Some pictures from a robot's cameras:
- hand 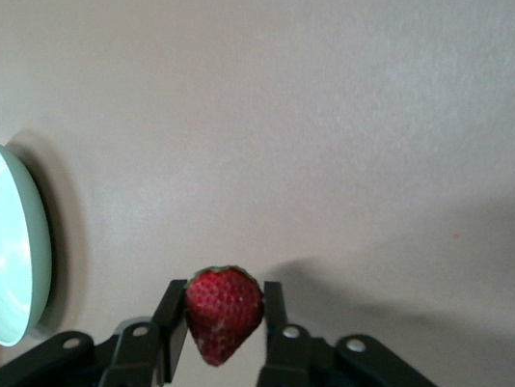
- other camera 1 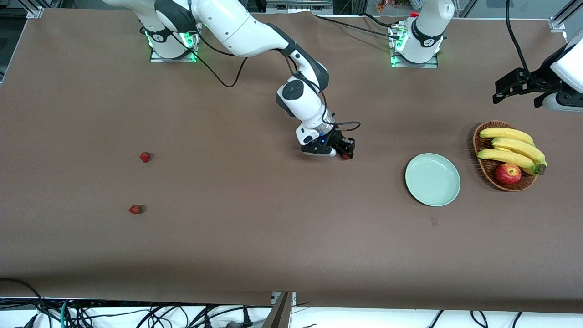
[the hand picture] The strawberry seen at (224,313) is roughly 30 mm across.
